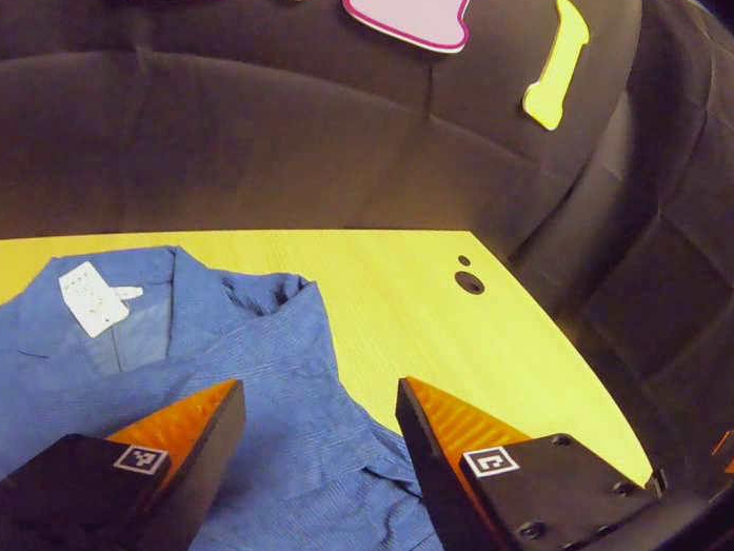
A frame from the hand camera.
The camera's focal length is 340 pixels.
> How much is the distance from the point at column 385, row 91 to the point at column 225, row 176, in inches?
8.1
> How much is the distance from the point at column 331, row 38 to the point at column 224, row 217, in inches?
10.6
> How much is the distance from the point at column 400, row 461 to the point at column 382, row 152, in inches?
14.9
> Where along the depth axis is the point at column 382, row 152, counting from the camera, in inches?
14.8
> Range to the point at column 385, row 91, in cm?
30.7
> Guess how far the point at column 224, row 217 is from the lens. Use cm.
38.5
